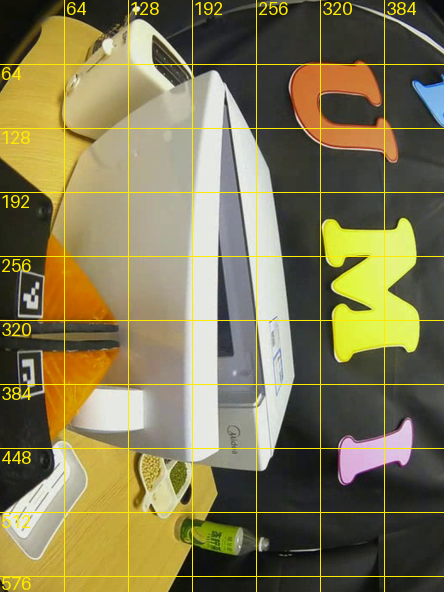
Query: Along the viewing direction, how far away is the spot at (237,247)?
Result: Close to 22.8 cm.
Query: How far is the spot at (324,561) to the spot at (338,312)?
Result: About 76.5 cm apart.
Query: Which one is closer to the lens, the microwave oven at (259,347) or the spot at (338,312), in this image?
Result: The microwave oven at (259,347) is nearer.
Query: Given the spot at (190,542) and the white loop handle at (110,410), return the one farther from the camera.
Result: The spot at (190,542), by depth.
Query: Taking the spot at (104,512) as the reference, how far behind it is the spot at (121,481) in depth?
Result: My estimate is 5.2 cm.
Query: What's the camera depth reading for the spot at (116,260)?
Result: The camera is 16.6 cm from the spot at (116,260).
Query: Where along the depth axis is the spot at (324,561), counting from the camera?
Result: 46.0 cm, roughly.
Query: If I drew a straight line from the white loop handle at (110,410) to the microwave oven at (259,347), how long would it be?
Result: Roughly 15.5 cm in a straight line.
